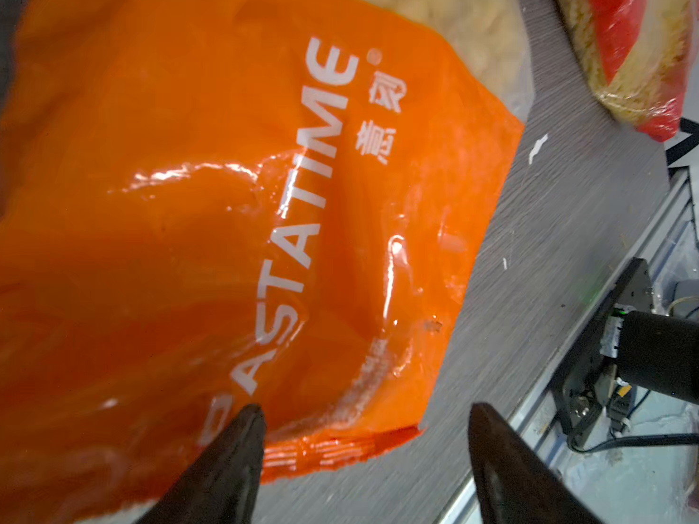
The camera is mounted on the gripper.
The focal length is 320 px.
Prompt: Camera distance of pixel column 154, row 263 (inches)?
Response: The camera is 3 inches from pixel column 154, row 263.

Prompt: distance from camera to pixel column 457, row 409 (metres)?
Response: Estimated at 0.20 metres.

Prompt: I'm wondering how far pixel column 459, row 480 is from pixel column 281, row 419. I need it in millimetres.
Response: 162 millimetres or so.

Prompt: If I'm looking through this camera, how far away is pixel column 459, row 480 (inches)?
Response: It's about 8 inches away.

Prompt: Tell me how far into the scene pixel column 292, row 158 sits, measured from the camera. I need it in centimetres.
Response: Around 10 centimetres.

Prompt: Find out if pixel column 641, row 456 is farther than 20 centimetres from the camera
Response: yes

